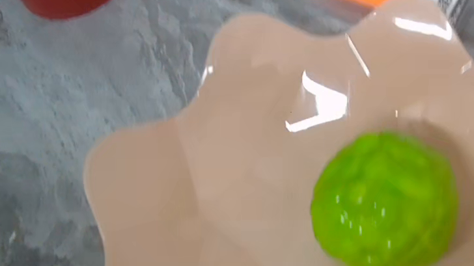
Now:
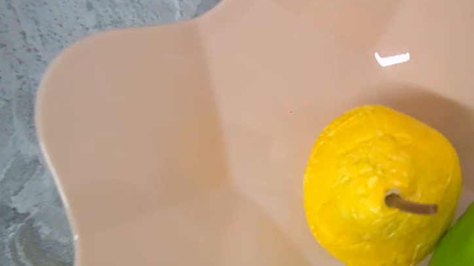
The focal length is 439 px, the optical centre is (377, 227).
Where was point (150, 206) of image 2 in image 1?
[149, 226]
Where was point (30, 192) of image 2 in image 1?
[66, 244]
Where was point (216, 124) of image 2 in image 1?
[189, 176]
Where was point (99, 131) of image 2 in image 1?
[119, 182]
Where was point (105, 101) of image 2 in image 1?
[122, 165]
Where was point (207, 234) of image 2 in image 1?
[186, 244]
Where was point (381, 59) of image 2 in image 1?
[289, 125]
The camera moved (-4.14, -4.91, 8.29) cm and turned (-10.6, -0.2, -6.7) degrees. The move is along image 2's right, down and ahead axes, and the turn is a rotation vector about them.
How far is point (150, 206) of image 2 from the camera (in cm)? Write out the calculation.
Same point in image 1: (149, 226)
Lens distortion: small
Without the rotation = (149, 226) rotated by (10.6, 0.2, 6.7) degrees = (152, 117)
Disparity in y = 117 - 206 = -89 px
Pixels from centre = 117 - 227 = -110 px
Depth = (focal length × move down - pixels from centre × move ahead) / disparity = (439 × (-4.91) - (-110) × 8.29) / (-89) = (-2155.49 - (-911.9)) / (-89) = -1243.59 / (-89) = 14.0 cm
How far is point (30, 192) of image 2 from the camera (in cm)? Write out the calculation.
Same point in image 1: (66, 244)
Lens distortion: small
Without the rotation = (66, 244) rotated by (10.6, 0.2, 6.7) degrees = (68, 125)
Disparity in y = 125 - 192 = -67 px
Pixels from centre = 125 - 227 = -102 px
Depth = (focal length × move down - pixels from centre × move ahead) / disparity = (439 × (-4.91) - (-102) × 8.29) / (-67) = (-2155.49 - (-845.58)) / (-67) = -1309.91 / (-67) = 19.6 cm
